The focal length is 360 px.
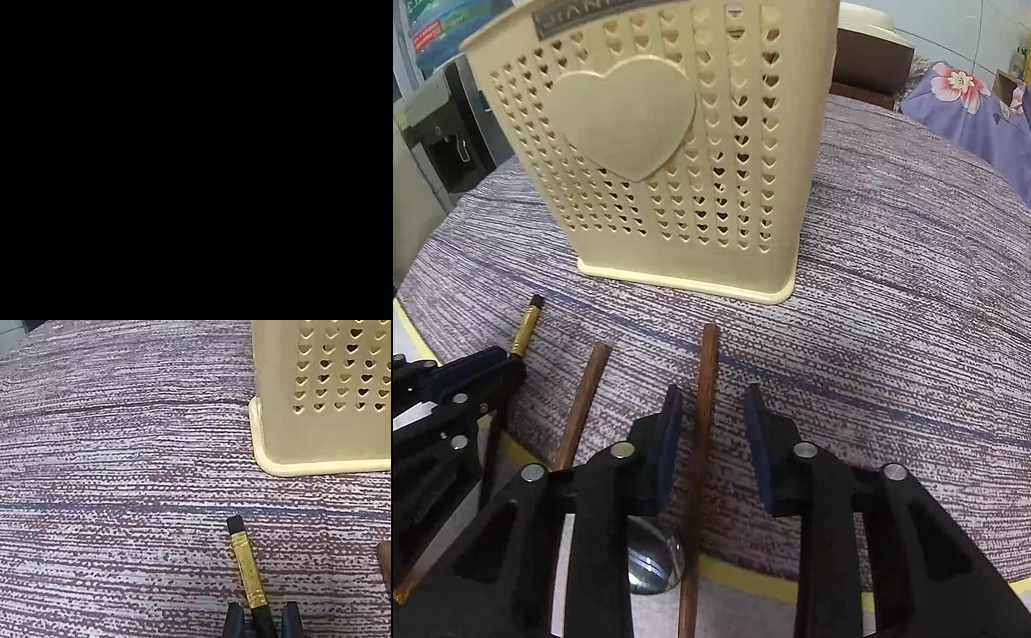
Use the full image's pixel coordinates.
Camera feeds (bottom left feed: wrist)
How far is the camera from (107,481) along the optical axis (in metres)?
0.180

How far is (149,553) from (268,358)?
0.091m

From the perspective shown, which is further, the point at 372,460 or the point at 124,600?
the point at 372,460

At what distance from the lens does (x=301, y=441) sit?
0.502 ft

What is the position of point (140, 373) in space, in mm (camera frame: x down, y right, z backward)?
(-73, -40, -241)

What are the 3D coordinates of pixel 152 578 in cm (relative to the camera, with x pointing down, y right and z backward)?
(4.0, -1.8, -14.1)

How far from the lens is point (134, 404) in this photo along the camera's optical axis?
219 millimetres

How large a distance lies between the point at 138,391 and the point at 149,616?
147 millimetres

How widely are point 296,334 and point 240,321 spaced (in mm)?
185

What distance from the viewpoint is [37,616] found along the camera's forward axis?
137 mm

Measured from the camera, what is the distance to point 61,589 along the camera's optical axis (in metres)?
0.144

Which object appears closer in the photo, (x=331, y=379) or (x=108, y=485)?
(x=331, y=379)

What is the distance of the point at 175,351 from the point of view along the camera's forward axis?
0.842ft

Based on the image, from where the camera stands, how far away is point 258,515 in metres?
0.153

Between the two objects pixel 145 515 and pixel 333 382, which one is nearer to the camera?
pixel 333 382

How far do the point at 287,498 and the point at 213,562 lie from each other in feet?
0.146

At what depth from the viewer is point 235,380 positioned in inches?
8.71
